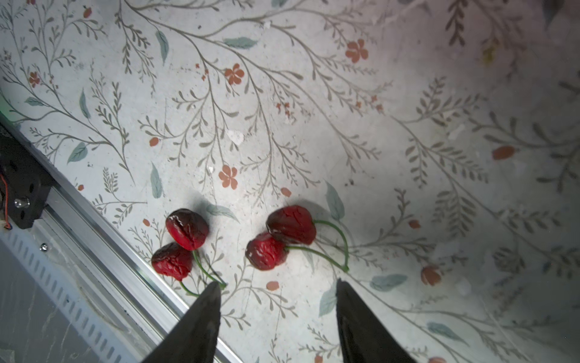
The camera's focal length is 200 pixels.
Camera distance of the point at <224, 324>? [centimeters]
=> approximately 17.5 cm
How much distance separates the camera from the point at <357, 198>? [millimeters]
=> approximately 139 mm
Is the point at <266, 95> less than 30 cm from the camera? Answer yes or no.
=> yes
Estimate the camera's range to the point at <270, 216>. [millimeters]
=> approximately 132 mm
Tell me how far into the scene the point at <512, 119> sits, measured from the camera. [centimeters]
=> approximately 11.4 cm
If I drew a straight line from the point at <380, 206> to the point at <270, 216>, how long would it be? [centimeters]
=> approximately 7.3 cm
